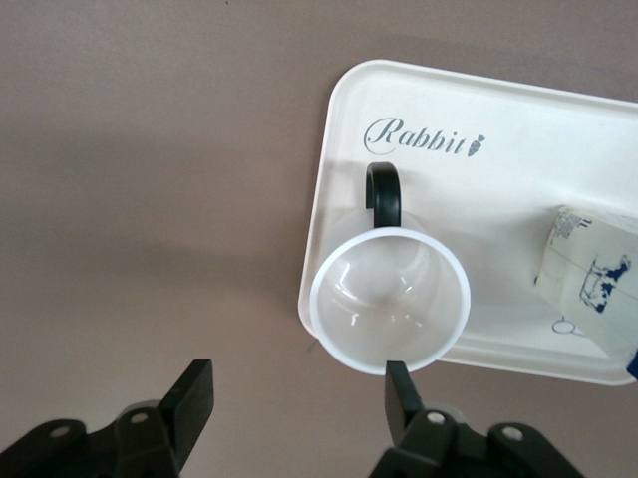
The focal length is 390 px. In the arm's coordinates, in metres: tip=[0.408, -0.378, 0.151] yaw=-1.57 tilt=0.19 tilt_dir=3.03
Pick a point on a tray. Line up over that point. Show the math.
Tray: pixel (490, 154)
Where the gripper would land: (307, 315)
Error right in the picture: about 0.134 m
Error up in the picture: about 0.088 m
Picture right, in the arm's axes = (cos(yaw), sin(yaw)) = (cos(-1.57), sin(-1.57)) = (0.001, -1.000)
Picture up, in the arm's axes = (-sin(yaw), cos(yaw)) = (1.000, 0.001)
Move = error right * picture right + error up * picture up = 0.134 * (0.001, -1.000) + 0.088 * (1.000, 0.001) = (0.088, -0.134) m
Goal = tip + move = (0.408, -0.378) + (0.088, -0.134) = (0.496, -0.512) m
Length of the move = sqrt(0.088^2 + (-0.134)^2) = 0.160 m
Already lined up (within 0.02 m)? 0.160 >= 0.02, so no
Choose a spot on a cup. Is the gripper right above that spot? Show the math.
Cup: pixel (391, 289)
Where the gripper would land: (307, 315)
Error right in the picture: about 0.064 m
Error up in the picture: about -0.018 m, ignoring height (the point only appears above the landing spot because of the viewpoint)
Picture right, in the arm's axes = (cos(yaw), sin(yaw)) = (cos(-1.57), sin(-1.57)) = (0.001, -1.000)
Picture up, in the arm's axes = (-sin(yaw), cos(yaw)) = (1.000, 0.001)
Move = error right * picture right + error up * picture up = 0.064 * (0.001, -1.000) + (-0.018) * (1.000, 0.001) = (-0.018, -0.064) m
Goal = tip + move = (0.408, -0.378) + (-0.018, -0.064) = (0.390, -0.442) m
Length of the move = sqrt((-0.018)^2 + (-0.064)^2) = 0.066 m
Lined up (within 0.02 m)? 0.066 >= 0.02, so no
